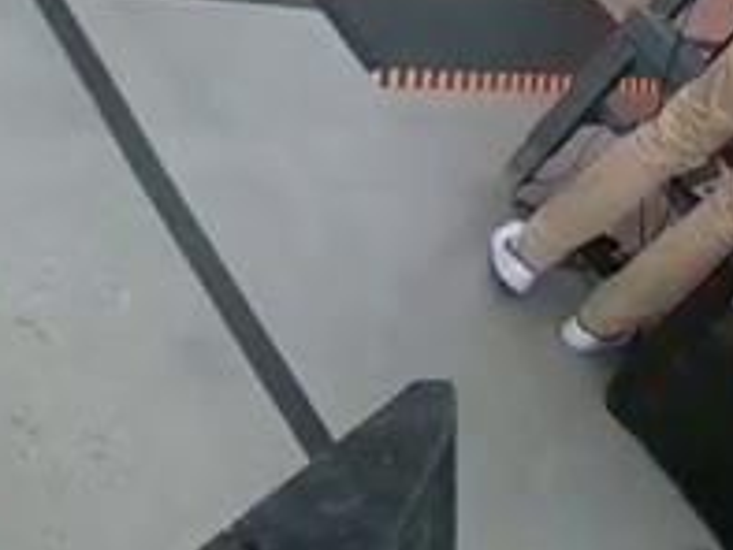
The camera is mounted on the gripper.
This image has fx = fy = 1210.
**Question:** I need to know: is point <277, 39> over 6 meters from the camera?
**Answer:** Nope

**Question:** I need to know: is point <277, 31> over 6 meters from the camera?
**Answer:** Nope

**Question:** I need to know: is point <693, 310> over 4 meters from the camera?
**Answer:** Nope

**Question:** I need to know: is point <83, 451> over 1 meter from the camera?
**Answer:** Yep

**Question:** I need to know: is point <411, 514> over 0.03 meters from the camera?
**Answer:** Yep

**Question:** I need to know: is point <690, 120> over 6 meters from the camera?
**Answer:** Nope

